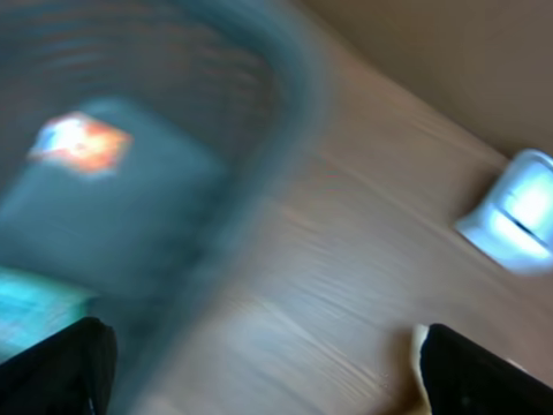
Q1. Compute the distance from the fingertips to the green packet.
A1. approx. 0.405 metres

